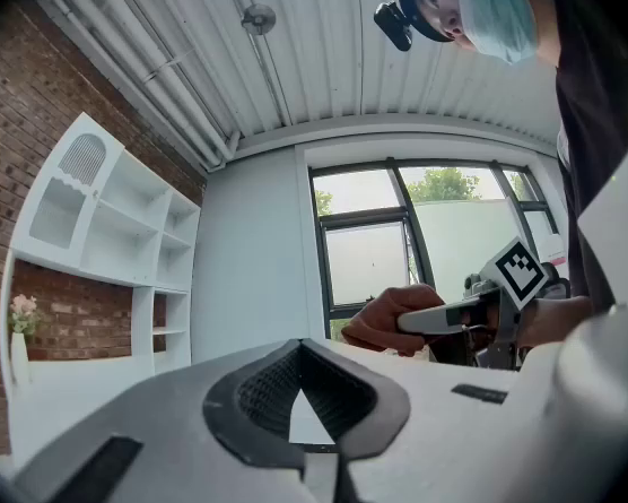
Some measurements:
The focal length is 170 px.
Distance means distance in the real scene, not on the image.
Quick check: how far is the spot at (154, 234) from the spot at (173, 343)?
Measured in 3D, the distance from the spot at (154, 234) to the spot at (173, 343) is 29.4 inches.

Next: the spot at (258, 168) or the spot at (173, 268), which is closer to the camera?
Of the spot at (258, 168) and the spot at (173, 268), nearest the camera position is the spot at (173, 268).

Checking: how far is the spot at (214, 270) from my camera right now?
The spot at (214, 270) has a depth from the camera of 53.4 inches.

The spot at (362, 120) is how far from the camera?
In this image, the depth of the spot at (362, 120) is roughly 58.5 inches.

